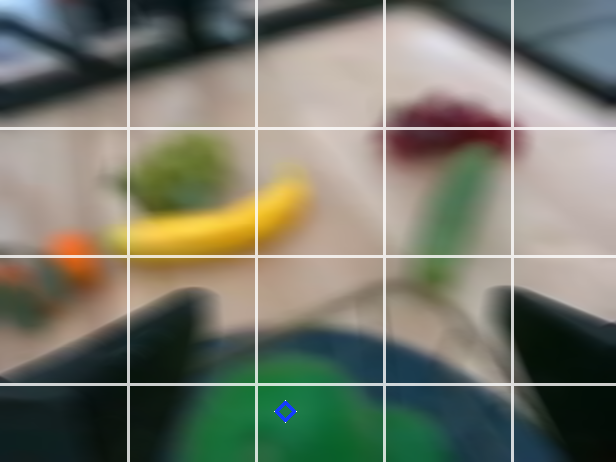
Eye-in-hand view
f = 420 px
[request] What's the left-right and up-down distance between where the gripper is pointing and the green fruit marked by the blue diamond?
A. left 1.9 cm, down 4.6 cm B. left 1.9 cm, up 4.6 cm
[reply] A. left 1.9 cm, down 4.6 cm
